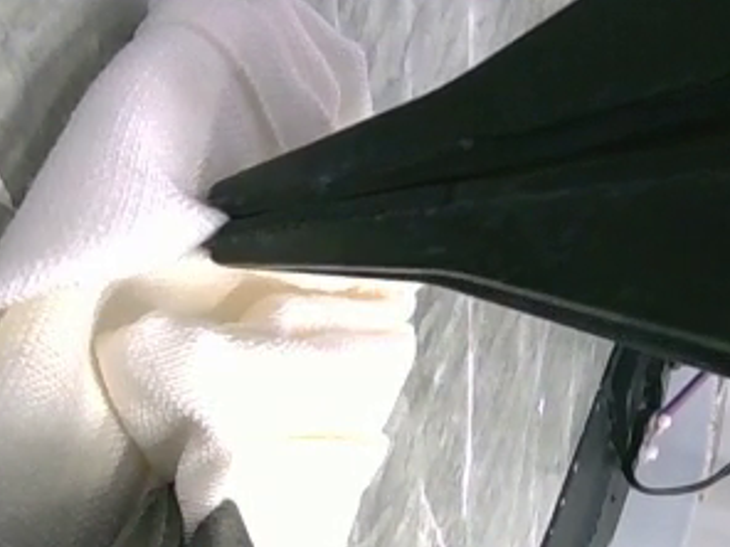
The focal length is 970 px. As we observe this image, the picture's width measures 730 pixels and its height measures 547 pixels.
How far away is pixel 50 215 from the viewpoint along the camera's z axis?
0.112 metres

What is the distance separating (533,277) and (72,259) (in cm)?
5.2

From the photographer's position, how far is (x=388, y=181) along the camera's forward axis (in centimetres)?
10.9

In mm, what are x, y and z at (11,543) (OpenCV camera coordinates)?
(-44, 33, 113)

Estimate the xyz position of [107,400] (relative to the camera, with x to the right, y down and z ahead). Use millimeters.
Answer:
(-35, 17, 128)

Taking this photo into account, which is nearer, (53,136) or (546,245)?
(546,245)

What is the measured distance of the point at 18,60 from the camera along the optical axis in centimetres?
12.0

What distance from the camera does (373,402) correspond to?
15.9cm

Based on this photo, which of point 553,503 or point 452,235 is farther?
point 553,503

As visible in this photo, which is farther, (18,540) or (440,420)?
(440,420)

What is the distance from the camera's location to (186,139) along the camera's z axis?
0.413 feet

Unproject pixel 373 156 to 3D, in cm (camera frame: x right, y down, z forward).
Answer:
(0.1, -1.3, 10.9)

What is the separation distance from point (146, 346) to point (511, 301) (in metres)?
0.046

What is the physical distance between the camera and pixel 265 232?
0.121m

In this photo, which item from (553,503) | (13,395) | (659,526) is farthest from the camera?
(659,526)

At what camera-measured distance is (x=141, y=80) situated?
0.124 m

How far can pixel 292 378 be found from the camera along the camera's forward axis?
13.9 centimetres

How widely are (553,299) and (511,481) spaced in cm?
27.8

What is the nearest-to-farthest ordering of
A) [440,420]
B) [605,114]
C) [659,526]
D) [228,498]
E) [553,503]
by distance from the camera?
[605,114]
[228,498]
[440,420]
[553,503]
[659,526]

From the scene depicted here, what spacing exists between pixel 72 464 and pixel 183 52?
2.22 inches

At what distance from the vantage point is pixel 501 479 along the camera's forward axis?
345 millimetres
